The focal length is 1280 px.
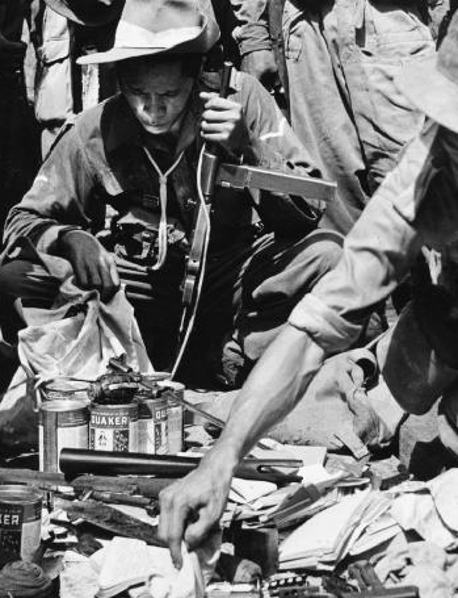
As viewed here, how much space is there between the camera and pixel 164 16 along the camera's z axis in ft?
15.4

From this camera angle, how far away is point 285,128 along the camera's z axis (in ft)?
16.4

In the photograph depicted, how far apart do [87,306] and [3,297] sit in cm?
43

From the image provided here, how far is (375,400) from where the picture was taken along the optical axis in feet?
14.4

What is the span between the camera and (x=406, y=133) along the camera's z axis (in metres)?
5.44

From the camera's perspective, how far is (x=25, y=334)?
4393 mm

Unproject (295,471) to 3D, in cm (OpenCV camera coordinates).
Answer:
(21, 53, 403)

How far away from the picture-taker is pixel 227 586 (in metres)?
3.33

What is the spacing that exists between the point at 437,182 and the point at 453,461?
1.06m

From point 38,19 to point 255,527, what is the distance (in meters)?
3.09

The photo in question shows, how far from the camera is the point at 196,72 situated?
4.84 meters

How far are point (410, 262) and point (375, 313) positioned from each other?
160 centimetres

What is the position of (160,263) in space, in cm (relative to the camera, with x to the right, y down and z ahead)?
(-26, -13, 480)

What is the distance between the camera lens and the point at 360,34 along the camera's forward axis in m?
5.60

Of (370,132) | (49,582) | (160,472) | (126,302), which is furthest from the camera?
(370,132)

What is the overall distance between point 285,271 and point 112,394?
1.10 metres

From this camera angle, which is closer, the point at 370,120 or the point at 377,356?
the point at 377,356

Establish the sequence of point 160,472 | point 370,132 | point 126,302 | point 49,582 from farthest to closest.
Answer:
point 370,132
point 126,302
point 160,472
point 49,582

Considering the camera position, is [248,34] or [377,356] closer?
[377,356]

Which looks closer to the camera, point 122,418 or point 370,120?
point 122,418

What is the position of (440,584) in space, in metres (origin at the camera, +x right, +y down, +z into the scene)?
(0.54, 0.73, 3.35)

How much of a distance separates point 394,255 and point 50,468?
136 centimetres

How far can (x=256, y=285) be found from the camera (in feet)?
16.2
